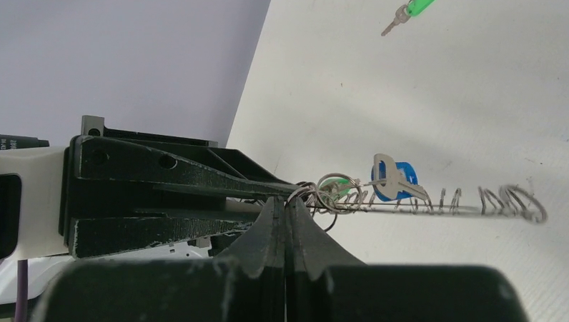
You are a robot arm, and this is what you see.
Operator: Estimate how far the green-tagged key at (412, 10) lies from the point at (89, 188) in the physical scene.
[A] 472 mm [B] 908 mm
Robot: A
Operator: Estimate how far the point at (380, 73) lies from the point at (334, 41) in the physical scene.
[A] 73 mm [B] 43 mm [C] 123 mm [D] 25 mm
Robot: C
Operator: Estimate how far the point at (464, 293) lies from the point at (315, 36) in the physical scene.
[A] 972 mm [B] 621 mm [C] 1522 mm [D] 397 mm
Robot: B
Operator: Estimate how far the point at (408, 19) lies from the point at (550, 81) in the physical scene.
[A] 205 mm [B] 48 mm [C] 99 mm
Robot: A
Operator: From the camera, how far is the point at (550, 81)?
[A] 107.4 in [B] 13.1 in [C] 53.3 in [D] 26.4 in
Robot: B
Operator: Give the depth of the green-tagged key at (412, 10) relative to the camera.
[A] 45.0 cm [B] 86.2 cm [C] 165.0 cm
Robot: A
